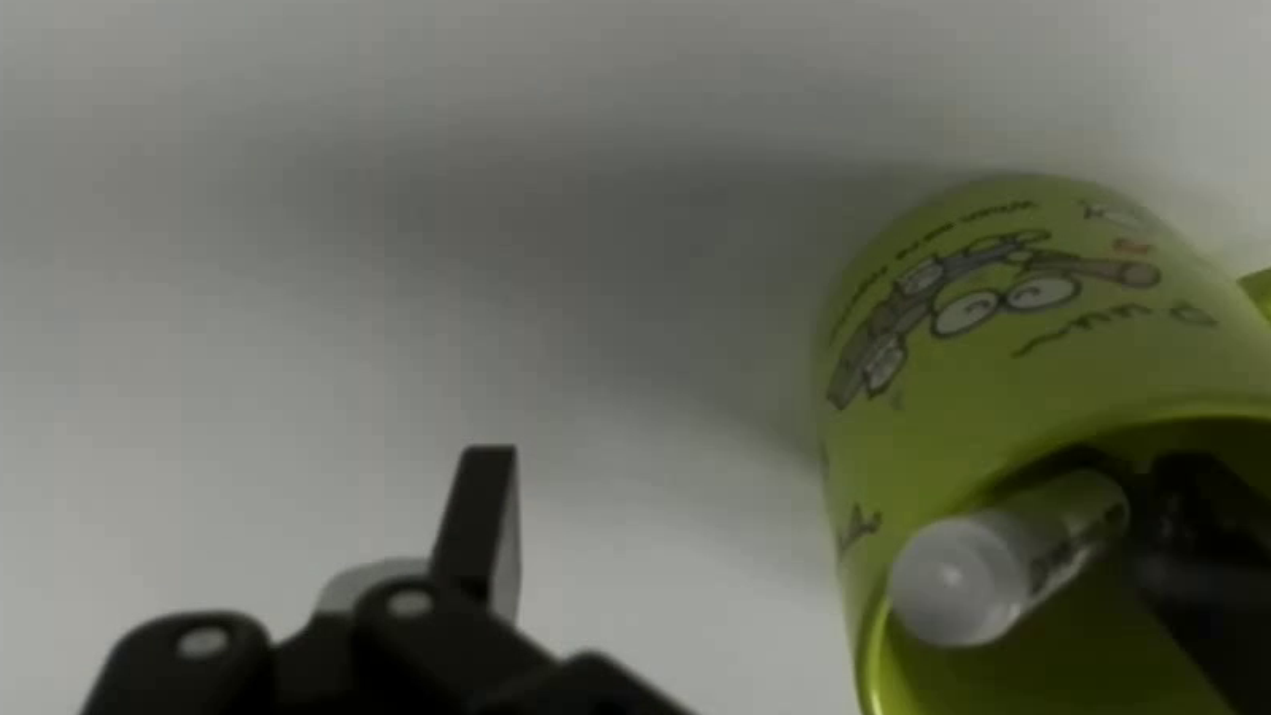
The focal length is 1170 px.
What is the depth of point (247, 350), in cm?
25.4
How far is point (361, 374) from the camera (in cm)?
25.5
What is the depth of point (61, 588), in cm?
28.7
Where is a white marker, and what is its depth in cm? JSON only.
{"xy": [990, 558], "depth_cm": 13.3}
